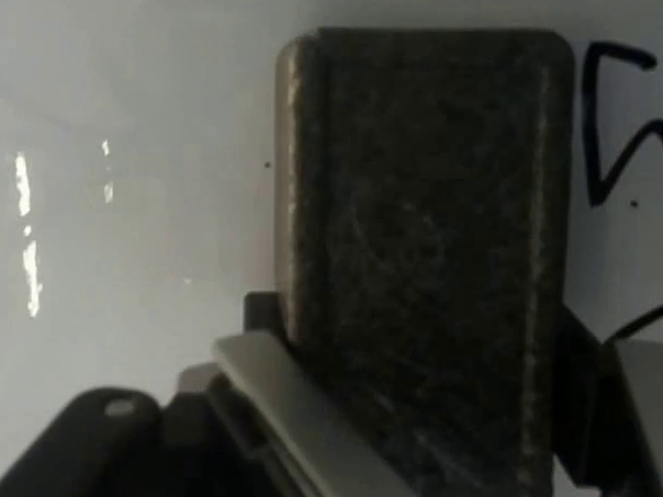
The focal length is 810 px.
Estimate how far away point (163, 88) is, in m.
0.17
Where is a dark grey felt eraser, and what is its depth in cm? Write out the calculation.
Pixel: (422, 111)
Edges: (277, 270), (562, 273)
Span in pixels = √((562 − 277)² + (273 − 270)²) = 285 px
True span ≈ 5.0 cm
Depth = focal length × true span / span in pixels = 810 × 5.0 / 285 = 14.2 cm
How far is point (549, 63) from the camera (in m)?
0.14
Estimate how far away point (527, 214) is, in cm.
13.8
